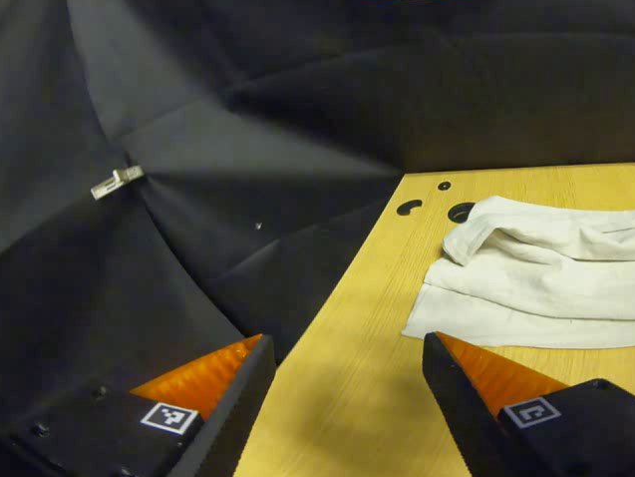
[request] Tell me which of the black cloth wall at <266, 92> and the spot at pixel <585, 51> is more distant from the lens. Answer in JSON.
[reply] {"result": "black cloth wall at <266, 92>"}
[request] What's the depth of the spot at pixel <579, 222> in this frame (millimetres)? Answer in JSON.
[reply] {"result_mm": 321}
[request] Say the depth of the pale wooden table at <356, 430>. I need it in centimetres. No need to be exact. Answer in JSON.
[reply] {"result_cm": 25}
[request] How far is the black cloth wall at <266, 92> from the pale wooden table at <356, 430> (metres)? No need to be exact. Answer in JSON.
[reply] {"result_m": 0.56}
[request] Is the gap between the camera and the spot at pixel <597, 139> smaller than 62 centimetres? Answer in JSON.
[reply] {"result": true}
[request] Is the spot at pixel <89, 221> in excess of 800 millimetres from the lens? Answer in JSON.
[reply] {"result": false}
